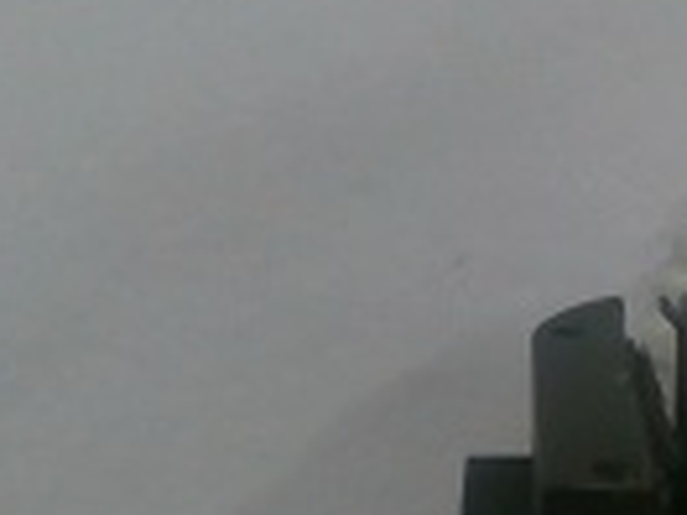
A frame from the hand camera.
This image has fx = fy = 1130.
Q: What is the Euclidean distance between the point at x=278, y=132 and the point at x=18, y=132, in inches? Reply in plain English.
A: The estimated distance from the point at x=18, y=132 to the point at x=278, y=132 is 1.2 inches.
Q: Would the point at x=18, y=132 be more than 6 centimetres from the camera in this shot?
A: yes
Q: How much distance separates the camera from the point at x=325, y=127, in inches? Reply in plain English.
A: The point at x=325, y=127 has a depth from the camera of 5.2 inches.
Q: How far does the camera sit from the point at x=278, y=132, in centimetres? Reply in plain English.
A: The point at x=278, y=132 sits 13.2 centimetres from the camera.
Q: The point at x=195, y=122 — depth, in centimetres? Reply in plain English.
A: Seen from the camera, the point at x=195, y=122 lies at a depth of 13.4 centimetres.
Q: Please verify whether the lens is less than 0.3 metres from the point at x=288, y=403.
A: yes
